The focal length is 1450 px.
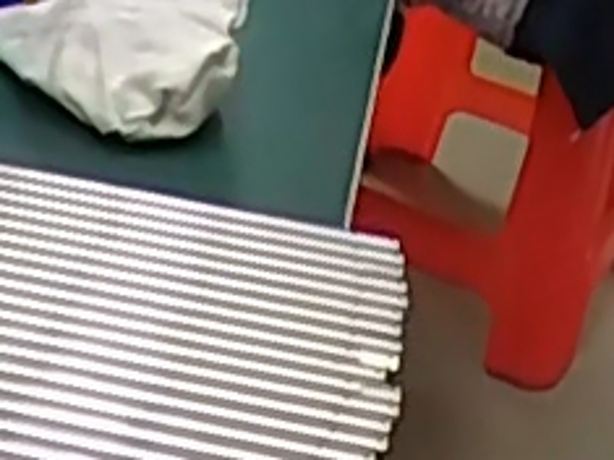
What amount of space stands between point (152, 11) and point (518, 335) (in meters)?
1.116

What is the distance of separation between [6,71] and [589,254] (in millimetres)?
1164

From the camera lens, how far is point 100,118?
523mm

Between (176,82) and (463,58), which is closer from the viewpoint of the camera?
(176,82)

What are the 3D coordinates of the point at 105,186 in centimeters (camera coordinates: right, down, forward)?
(-6.7, -1.4, 48.3)

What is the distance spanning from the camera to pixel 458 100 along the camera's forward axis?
6.351ft

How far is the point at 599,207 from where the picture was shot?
160.8 cm

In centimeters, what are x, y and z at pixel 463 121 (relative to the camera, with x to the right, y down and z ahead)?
(20.5, -14.2, 194.0)

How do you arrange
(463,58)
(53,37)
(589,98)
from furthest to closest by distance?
(463,58)
(589,98)
(53,37)

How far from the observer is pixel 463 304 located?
1523mm

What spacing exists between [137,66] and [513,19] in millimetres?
1000

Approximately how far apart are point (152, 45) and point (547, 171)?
107.0 centimetres

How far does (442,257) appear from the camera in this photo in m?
1.473

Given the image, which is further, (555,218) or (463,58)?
(463,58)

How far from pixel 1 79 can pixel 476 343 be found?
1081 mm

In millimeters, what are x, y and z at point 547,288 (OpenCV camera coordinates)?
(260, 64, 1601)

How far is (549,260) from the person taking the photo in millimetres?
1584

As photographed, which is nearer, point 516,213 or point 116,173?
point 116,173

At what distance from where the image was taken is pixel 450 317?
1508 mm

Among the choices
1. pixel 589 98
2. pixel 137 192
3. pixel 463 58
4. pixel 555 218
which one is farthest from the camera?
pixel 463 58

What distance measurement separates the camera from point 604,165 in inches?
63.28

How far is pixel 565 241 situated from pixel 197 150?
1.092m

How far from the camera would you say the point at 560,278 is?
5.263 ft
